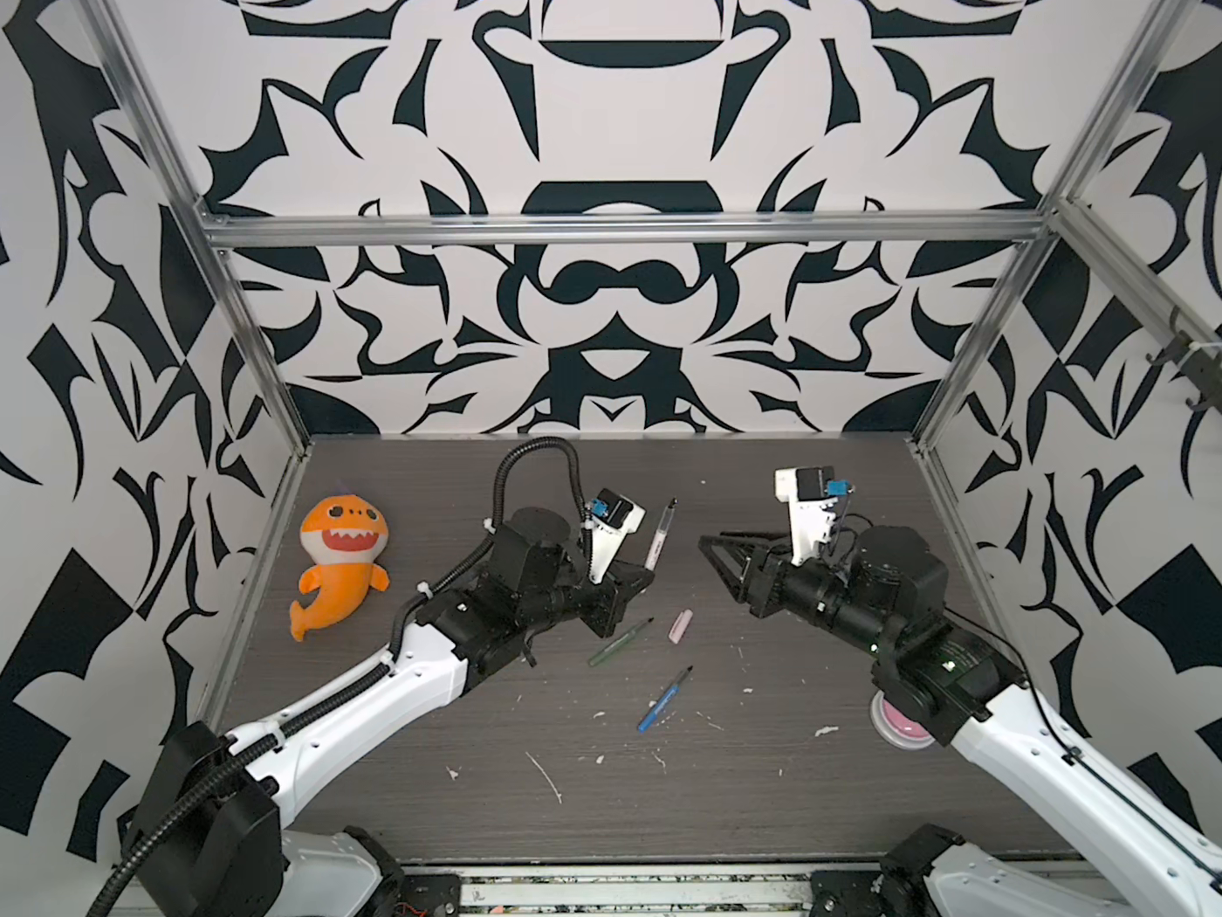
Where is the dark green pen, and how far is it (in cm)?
(605, 652), 95.8 cm
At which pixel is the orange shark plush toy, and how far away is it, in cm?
(343, 537), 98.5 cm
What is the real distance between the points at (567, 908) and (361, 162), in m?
0.985
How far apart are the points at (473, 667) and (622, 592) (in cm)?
17.7
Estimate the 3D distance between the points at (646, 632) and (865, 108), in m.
0.763
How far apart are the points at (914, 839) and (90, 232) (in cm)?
113.3
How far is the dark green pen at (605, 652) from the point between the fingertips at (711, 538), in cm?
32.7
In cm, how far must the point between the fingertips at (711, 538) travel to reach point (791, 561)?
10.4
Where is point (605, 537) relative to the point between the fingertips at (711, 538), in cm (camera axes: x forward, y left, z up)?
-1.6, 11.4, 0.2
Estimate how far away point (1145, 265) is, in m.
0.802
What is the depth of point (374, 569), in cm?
103.1
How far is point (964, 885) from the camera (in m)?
0.608
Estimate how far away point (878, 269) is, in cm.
104.2
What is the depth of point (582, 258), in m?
1.021
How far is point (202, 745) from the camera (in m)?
0.431
